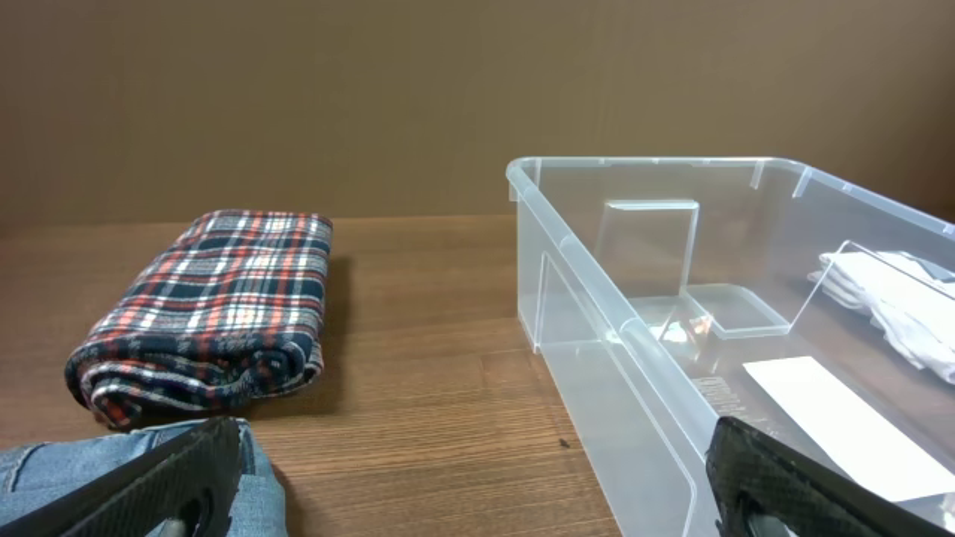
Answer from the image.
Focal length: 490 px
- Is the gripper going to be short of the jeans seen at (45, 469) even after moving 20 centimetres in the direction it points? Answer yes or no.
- No.
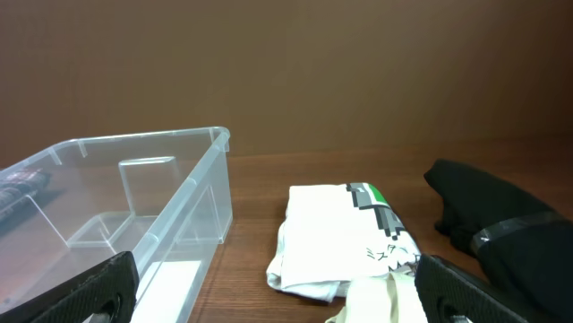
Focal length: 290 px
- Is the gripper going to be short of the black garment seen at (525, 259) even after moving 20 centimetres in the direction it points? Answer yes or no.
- No.
